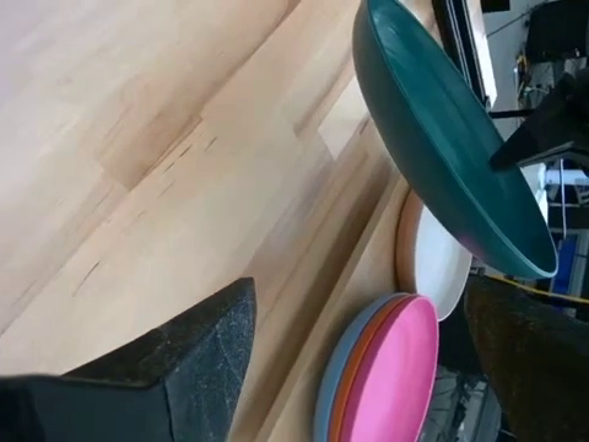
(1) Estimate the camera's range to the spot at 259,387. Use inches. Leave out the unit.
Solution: 13.9
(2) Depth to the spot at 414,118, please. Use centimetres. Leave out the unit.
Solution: 17.3
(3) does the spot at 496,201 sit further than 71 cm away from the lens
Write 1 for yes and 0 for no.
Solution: 0
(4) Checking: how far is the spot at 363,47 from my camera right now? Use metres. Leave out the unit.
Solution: 0.197
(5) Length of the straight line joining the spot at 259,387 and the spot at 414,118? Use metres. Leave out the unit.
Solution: 0.276
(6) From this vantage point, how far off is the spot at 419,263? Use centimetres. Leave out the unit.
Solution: 44.8
